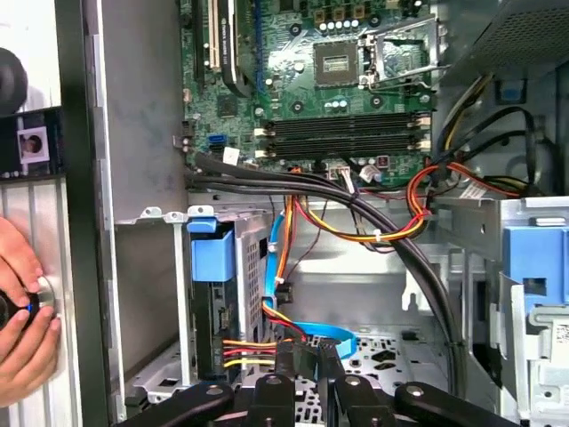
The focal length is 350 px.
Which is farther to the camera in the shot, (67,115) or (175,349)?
(175,349)

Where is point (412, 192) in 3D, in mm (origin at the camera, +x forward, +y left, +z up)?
(298, -109, 21)

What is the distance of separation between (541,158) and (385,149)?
0.14 m

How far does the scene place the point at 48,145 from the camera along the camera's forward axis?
1.323ft

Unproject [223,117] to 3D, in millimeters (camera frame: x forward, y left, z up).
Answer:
(358, 62, 101)

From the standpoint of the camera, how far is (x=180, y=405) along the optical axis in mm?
98

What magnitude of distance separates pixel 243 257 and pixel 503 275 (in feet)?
0.49

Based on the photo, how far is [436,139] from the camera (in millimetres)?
328

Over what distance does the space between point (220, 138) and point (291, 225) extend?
12.3cm

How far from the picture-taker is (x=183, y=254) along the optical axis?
228mm

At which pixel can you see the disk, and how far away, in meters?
(533, 268), 0.174 meters

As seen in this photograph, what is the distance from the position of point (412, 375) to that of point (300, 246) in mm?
159

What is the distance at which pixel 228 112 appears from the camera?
13.98 inches

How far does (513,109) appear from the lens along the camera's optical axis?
27.6 cm

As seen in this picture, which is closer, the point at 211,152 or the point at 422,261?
the point at 422,261

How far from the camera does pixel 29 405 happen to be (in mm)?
441

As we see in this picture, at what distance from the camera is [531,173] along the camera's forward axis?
0.26 m

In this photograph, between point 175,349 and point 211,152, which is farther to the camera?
point 211,152
